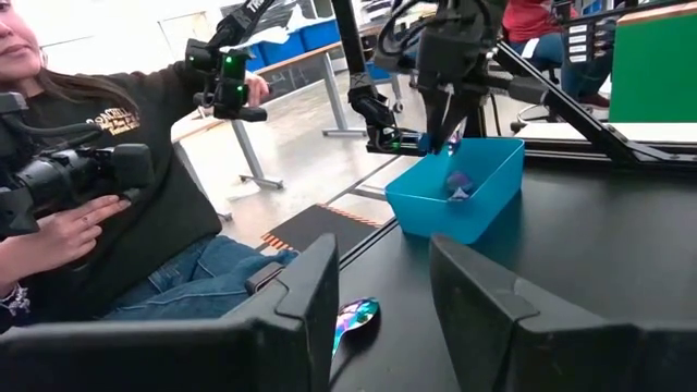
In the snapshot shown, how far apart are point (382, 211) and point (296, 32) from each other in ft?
6.522

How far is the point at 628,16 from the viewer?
1.397m

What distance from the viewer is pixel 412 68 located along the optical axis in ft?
1.264

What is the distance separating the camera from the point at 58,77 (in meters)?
0.598

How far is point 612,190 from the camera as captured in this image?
0.463 metres

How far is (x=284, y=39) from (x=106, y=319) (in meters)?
3.087

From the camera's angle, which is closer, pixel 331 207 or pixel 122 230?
pixel 122 230

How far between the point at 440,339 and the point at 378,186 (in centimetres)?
255.2

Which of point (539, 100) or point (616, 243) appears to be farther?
point (616, 243)

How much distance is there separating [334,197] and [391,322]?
2.519 m

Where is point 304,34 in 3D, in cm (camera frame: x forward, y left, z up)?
(334.3, 40.4, 151.1)

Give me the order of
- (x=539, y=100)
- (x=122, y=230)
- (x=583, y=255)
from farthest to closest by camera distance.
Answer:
(x=122, y=230)
(x=583, y=255)
(x=539, y=100)

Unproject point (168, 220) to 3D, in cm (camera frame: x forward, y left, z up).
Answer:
(69.1, 35.1, -5.3)

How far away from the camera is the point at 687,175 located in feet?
1.464

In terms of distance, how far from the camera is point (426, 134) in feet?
1.345

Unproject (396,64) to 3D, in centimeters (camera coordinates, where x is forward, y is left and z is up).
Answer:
(38.4, -5.4, 14.0)

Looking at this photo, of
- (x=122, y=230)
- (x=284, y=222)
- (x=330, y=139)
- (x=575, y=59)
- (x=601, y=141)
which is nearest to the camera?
(x=601, y=141)

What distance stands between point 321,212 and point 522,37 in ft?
5.714

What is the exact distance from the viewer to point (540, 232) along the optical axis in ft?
1.397

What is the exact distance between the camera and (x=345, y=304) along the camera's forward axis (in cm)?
39.7

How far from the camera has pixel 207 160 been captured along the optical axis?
4327 mm

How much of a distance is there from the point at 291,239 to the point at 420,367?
2.163 metres

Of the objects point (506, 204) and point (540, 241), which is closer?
point (540, 241)
